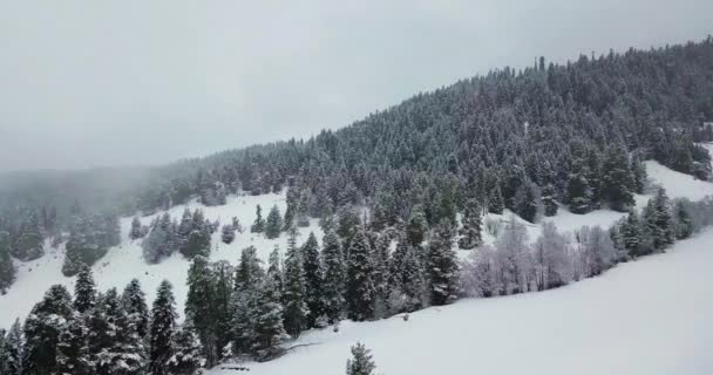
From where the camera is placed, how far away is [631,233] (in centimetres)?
7919

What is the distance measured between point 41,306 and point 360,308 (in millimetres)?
35971

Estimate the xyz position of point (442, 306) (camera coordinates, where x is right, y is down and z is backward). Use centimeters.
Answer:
(1186, 1638, -6231)

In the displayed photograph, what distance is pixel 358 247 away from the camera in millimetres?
63250

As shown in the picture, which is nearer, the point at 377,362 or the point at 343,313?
the point at 377,362

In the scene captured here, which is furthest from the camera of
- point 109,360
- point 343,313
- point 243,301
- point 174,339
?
point 343,313

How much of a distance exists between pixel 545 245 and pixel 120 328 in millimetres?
59486

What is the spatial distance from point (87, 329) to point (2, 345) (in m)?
21.3

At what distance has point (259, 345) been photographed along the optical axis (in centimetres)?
5088

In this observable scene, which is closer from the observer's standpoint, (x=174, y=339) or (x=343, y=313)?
(x=174, y=339)

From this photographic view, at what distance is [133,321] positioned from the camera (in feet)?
133

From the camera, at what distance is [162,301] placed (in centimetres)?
4506

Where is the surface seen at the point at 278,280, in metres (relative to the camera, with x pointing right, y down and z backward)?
(-10.18, 12.17, -59.09)

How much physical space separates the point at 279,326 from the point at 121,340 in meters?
16.7

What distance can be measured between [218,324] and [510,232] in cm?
4663

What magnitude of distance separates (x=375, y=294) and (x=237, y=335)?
62.6ft

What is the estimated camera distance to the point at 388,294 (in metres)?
64.1

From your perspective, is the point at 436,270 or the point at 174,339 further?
the point at 436,270

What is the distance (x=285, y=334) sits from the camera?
170 feet

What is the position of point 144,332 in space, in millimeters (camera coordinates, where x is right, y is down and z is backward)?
(-21668, 14825, -46344)

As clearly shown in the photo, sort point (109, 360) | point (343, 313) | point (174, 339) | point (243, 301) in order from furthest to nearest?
point (343, 313) → point (243, 301) → point (174, 339) → point (109, 360)

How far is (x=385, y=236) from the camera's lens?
76.1m

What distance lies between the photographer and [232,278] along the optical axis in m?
61.9
